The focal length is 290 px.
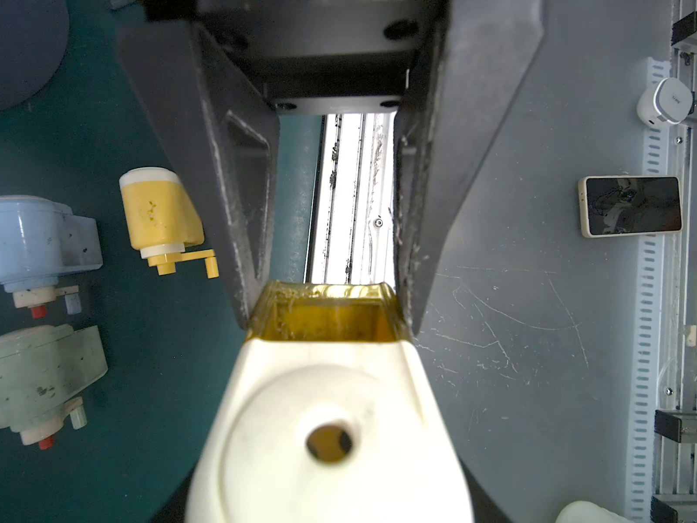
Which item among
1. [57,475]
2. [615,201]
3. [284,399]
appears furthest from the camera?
[615,201]

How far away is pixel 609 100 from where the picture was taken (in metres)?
0.436

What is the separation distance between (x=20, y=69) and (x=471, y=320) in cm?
55.7

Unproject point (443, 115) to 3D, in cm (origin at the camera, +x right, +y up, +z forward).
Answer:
(2.1, 3.1, 6.6)

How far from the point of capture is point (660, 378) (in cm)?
45.1

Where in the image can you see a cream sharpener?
(275, 408)

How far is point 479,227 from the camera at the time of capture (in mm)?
389

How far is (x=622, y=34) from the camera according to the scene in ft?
1.449

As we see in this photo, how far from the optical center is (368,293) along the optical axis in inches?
3.95

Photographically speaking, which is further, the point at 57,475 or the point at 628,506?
the point at 628,506

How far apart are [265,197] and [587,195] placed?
464 mm

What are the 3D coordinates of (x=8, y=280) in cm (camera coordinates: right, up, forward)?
(-26.7, -1.4, 20.9)

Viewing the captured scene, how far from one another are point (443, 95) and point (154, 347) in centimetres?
35.4

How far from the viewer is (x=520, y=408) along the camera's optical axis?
40.1 centimetres

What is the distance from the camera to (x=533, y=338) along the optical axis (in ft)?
1.332

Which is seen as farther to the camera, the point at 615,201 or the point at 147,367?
the point at 615,201

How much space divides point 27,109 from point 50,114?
21 millimetres

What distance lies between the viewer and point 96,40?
288 mm
